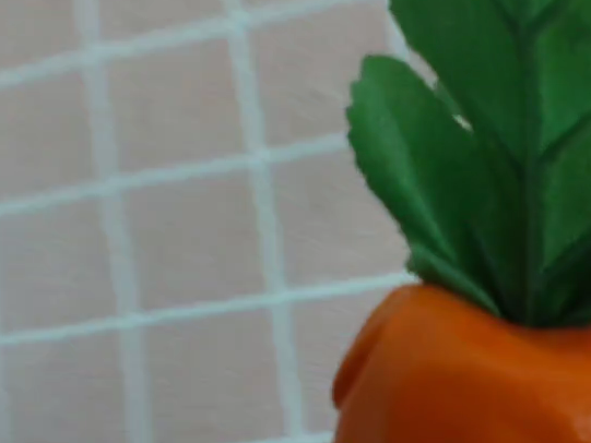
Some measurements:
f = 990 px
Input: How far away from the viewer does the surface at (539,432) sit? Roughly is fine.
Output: 75 millimeters, roughly.
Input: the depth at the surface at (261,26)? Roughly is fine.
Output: It's 264 millimeters away.
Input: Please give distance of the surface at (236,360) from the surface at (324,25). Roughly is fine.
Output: Best guess: 87 millimeters.
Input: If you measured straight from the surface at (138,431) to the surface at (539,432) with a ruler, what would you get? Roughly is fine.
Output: Best guess: 196 millimeters.
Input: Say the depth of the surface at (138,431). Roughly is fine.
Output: It's roughly 259 millimeters from the lens.
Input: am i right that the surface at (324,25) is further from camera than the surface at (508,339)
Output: yes
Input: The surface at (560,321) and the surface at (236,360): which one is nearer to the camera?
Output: It's the surface at (560,321).
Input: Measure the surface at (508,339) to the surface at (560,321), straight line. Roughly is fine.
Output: approx 8 millimeters
